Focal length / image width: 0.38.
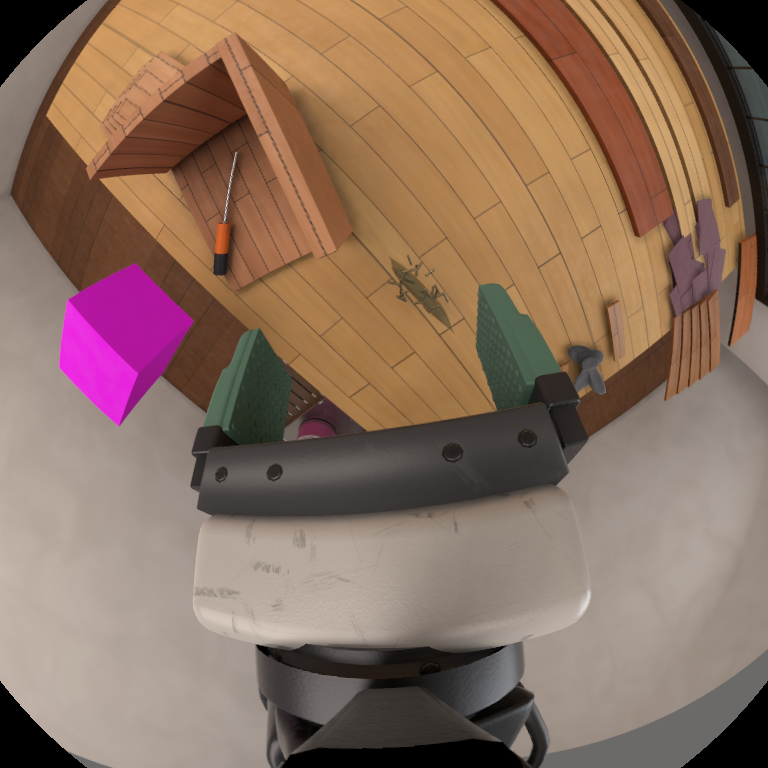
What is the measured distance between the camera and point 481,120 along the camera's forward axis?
1.578ft

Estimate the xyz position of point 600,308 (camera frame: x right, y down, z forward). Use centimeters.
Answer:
(72.8, -25.4, 77.5)

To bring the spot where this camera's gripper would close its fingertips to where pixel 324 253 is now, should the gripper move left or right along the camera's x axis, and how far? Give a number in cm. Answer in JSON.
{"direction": "left", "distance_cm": 8.3}

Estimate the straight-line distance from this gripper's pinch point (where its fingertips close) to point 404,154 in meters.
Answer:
0.673

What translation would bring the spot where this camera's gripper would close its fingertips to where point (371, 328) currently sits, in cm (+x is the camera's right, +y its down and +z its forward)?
(-3.1, -13.7, 69.6)

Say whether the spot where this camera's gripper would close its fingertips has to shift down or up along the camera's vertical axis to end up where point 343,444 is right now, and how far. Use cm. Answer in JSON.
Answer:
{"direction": "down", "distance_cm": 3.6}

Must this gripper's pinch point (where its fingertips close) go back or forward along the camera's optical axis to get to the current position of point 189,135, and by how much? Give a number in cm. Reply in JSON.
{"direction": "forward", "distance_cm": 25.1}

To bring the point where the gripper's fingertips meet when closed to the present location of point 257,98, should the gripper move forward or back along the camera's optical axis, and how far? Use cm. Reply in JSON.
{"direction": "forward", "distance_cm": 11.5}

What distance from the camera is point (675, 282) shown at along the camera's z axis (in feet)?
2.202

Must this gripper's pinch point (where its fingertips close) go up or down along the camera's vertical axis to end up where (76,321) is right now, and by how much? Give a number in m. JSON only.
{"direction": "up", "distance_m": 0.083}

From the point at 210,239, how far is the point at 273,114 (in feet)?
1.570

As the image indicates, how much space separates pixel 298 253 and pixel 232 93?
0.441 meters

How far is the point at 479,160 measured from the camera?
0.548m

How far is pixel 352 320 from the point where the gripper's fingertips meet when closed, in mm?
703

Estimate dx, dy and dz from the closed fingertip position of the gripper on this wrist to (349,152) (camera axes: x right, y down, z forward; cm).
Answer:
(-7.7, -52.9, 41.2)

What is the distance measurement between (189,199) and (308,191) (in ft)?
1.683

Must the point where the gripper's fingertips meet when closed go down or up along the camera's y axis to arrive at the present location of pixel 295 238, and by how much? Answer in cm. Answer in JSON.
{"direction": "up", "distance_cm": 34.4}

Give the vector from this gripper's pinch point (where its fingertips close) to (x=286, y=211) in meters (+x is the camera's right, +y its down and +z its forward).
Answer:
(-0.235, -0.403, 0.477)

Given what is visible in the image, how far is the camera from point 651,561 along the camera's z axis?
1.196m

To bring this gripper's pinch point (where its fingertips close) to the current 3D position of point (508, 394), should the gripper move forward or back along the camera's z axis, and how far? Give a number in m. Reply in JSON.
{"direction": "back", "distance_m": 0.035}
